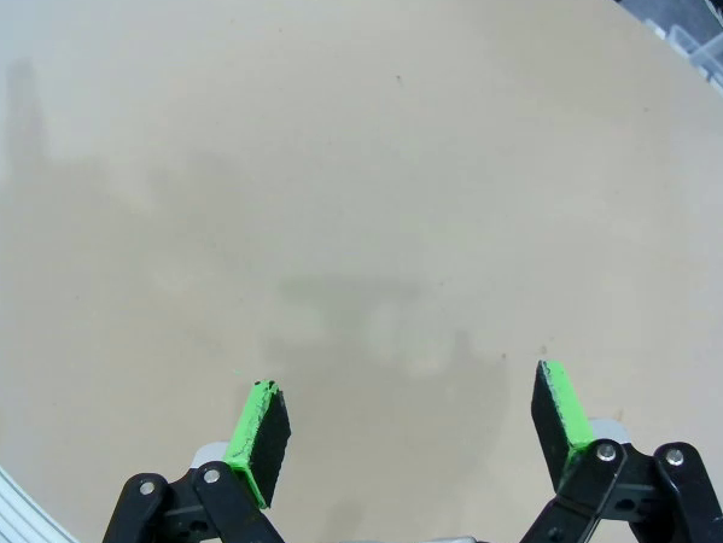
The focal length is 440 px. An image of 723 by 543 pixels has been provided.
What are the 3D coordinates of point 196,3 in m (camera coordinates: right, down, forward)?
(-0.121, -0.197, 0.262)

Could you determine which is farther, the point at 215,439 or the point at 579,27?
the point at 579,27

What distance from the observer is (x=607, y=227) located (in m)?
0.260

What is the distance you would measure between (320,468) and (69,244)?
0.208m

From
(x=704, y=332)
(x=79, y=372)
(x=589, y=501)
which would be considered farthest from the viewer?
(x=704, y=332)

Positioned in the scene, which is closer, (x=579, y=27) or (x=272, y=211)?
(x=272, y=211)

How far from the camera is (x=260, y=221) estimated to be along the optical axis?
24.5 centimetres

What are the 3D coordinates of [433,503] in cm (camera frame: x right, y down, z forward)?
(4.3, 13.7, 23.0)

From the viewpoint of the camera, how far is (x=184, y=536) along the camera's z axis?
0.083 m

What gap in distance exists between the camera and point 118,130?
0.246 meters

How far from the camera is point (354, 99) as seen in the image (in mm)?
259

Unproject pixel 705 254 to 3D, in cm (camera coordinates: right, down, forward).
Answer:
(26.8, -1.5, 26.6)

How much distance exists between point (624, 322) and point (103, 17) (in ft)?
1.451

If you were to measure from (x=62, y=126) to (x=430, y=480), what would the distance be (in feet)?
1.104

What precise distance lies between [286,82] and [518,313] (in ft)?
0.663

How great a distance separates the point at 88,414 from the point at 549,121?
13.99 inches

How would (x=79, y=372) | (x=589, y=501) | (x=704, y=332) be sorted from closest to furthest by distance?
(x=589, y=501), (x=79, y=372), (x=704, y=332)

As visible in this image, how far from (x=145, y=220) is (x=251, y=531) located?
21.7cm

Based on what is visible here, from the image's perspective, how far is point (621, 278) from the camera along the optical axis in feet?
0.842

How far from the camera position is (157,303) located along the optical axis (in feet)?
0.770

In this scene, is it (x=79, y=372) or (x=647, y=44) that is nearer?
(x=79, y=372)

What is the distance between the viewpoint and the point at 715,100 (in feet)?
0.943

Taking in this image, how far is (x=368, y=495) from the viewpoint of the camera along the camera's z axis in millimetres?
229
